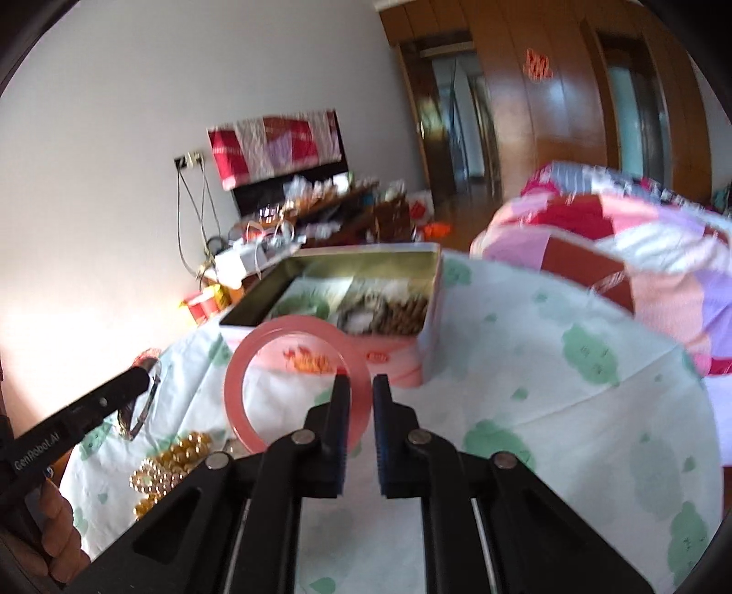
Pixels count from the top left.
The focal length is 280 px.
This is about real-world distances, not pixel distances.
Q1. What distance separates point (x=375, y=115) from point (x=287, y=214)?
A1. 1.59 meters

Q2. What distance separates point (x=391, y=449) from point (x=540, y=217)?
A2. 0.77 meters

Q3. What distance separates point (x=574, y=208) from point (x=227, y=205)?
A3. 1.58 meters

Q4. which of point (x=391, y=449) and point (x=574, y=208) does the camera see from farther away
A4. point (x=574, y=208)

